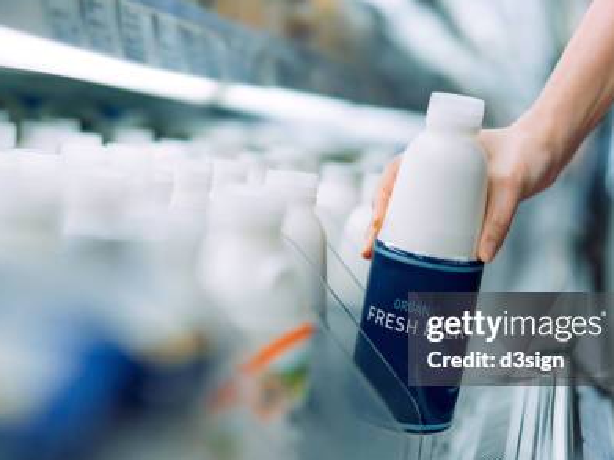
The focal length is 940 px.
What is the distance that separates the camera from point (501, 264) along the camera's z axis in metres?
2.18

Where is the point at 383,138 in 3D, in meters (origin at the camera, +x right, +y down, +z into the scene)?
(0.21, -0.25, 2.54)

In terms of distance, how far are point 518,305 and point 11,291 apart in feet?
1.80

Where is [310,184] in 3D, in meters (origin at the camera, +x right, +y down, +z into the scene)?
(0.00, -0.04, 0.83)

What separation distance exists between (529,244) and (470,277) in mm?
2785

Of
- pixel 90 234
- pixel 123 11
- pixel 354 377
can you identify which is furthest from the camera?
pixel 123 11

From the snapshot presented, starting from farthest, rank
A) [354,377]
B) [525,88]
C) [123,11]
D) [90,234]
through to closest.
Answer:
1. [525,88]
2. [123,11]
3. [354,377]
4. [90,234]

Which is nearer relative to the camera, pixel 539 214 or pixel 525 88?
pixel 539 214

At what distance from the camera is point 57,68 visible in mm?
1083

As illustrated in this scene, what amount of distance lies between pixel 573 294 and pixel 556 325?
0.04 metres

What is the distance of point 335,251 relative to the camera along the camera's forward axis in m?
0.95

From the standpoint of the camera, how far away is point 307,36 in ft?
6.42

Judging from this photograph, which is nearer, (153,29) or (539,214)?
(153,29)

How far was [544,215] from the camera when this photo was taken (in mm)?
4179

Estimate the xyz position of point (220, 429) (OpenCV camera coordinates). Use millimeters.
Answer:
(-51, 118, 554)

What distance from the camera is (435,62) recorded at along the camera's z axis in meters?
3.03

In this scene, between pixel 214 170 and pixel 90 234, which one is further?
pixel 214 170

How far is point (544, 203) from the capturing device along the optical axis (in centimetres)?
446

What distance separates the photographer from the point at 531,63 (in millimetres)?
5478

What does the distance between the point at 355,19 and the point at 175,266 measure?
184cm

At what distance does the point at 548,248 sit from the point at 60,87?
2353 millimetres

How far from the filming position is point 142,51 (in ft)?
3.85

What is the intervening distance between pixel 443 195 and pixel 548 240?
282 centimetres
